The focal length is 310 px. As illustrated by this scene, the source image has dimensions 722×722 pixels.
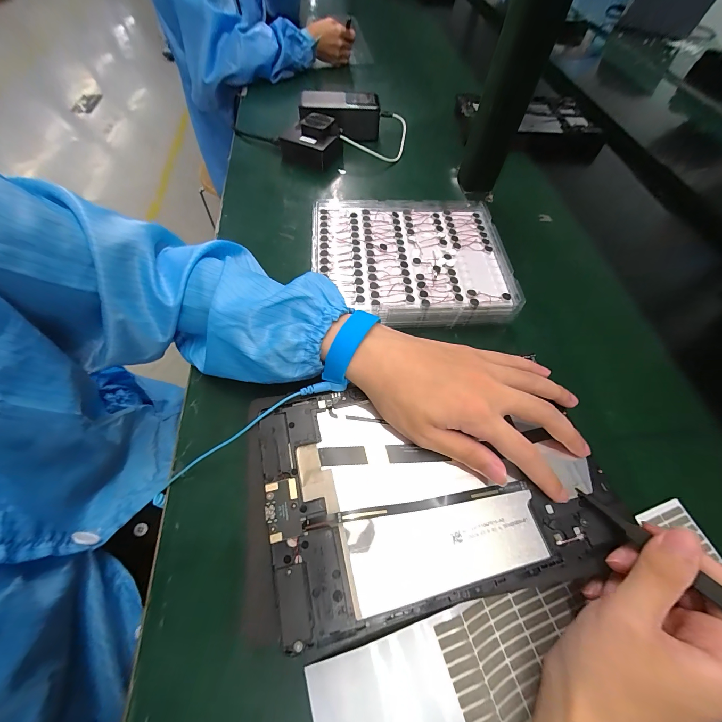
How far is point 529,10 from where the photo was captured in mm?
312

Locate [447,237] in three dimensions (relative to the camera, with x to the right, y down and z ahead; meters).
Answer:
(0.101, -0.144, 0.363)

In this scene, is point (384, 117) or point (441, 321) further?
point (384, 117)

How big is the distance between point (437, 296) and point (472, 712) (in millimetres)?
306

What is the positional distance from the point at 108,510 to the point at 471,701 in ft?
1.048

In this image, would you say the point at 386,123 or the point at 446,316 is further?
the point at 386,123

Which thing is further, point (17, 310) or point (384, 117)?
point (384, 117)

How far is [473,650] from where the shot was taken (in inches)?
7.74

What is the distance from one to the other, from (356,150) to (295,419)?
1.528 ft

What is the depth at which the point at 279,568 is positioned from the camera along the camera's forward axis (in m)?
0.189

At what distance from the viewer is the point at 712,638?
15.6 cm

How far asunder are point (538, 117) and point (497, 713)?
82.1cm

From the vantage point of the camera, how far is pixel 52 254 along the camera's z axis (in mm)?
217

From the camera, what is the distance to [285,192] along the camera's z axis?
0.453 metres

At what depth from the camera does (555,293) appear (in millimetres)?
421

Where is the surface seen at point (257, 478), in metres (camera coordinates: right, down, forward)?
(-0.071, 0.081, 0.215)

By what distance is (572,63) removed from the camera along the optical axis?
1219 mm

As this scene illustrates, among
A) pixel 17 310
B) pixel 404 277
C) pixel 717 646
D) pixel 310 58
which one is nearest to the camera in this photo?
pixel 717 646

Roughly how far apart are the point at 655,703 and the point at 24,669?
337 mm

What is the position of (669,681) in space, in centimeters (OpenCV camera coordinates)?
(14.7, 15.2, 14.8)

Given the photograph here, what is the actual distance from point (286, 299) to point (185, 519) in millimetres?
184

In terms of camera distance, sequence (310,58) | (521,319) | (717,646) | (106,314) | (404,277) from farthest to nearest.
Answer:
(310,58) > (521,319) > (404,277) > (106,314) > (717,646)

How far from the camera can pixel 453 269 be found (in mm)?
335
